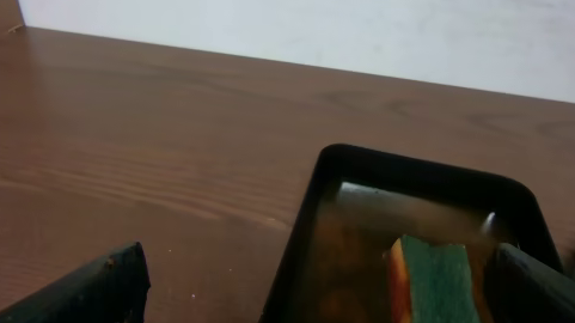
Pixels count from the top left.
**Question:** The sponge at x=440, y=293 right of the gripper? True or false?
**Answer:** true

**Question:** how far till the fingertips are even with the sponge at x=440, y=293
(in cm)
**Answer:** 10.2

